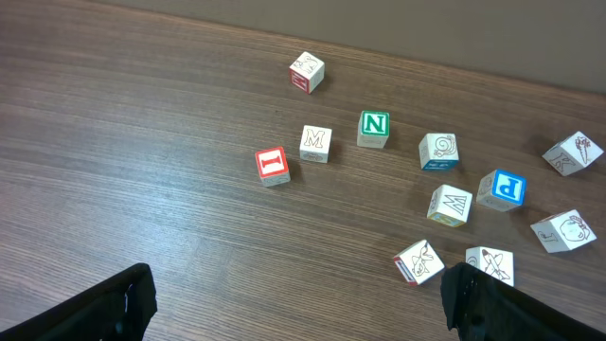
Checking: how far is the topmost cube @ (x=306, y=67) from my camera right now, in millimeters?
360 mm
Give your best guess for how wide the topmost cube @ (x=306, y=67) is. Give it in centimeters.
4 cm
